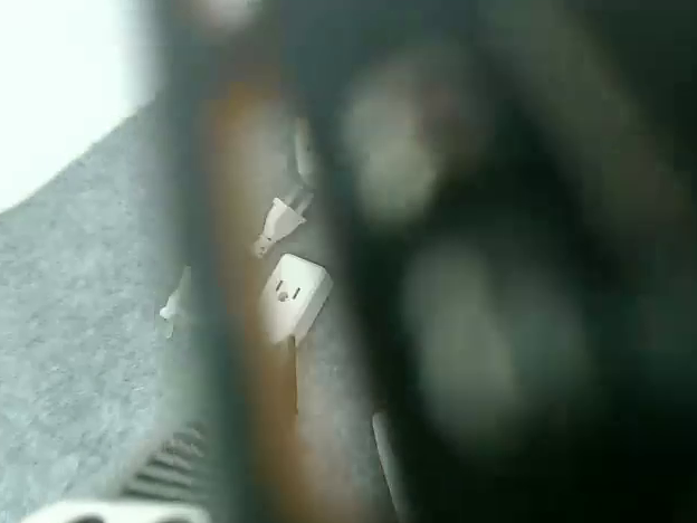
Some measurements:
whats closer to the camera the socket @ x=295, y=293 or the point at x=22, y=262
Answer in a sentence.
Between the point at x=22, y=262 and the socket @ x=295, y=293, the nearer to the camera turns out to be the socket @ x=295, y=293.
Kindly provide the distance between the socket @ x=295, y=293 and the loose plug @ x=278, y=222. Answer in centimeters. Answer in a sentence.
As the crow flies, the socket @ x=295, y=293 to the loose plug @ x=278, y=222 is 5.0 cm.
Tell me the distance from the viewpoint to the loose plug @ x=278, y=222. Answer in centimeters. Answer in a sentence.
The loose plug @ x=278, y=222 has a depth from the camera of 30.5 cm.
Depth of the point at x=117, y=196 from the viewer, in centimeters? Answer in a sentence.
The point at x=117, y=196 lies at roughly 39.1 cm from the camera.
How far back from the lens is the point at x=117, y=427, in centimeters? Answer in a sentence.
From the lens, the point at x=117, y=427 is about 29.5 cm away.
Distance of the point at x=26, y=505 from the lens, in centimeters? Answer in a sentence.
Seen from the camera, the point at x=26, y=505 lies at a depth of 28.9 cm.
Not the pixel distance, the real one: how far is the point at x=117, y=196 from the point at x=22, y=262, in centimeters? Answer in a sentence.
Taking depth into account, the point at x=117, y=196 and the point at x=22, y=262 are 8.7 cm apart.
